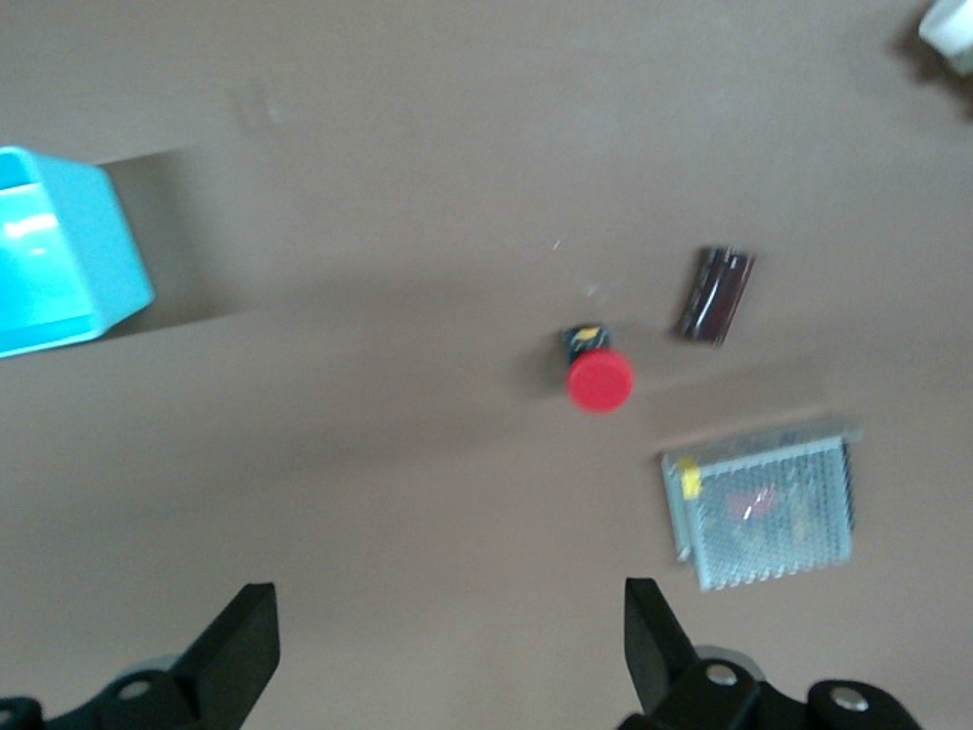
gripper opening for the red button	0.038 m
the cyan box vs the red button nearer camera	The red button
